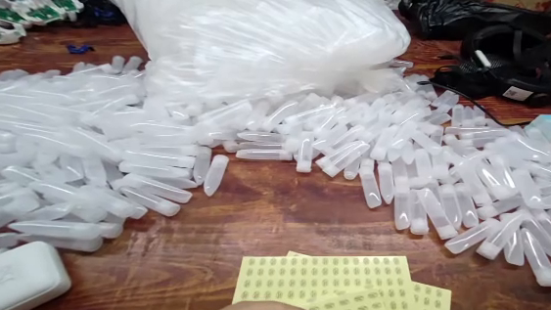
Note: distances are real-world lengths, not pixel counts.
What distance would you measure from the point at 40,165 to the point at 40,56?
452 millimetres

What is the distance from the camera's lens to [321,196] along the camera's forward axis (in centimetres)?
36.3

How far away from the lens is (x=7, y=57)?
0.723 metres

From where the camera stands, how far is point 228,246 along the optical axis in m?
0.322

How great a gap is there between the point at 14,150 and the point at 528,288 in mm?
579

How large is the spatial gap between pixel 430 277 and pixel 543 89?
48.5cm

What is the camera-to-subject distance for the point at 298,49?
0.412 metres

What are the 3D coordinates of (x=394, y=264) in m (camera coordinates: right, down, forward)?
(0.118, 0.143, 0.280)

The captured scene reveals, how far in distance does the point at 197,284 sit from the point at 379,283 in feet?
0.543

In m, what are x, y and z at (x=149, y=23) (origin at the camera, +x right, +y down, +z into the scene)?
(-0.167, -0.244, 0.487)

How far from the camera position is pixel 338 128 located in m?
0.420

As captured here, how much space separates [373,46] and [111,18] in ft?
2.472

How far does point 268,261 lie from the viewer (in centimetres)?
30.2

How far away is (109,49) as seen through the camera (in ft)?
2.413

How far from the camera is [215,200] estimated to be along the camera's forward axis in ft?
1.229

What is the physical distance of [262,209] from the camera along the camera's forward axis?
1.168ft

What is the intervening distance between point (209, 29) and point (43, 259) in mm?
375

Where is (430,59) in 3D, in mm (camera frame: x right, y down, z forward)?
(358, -292, 656)
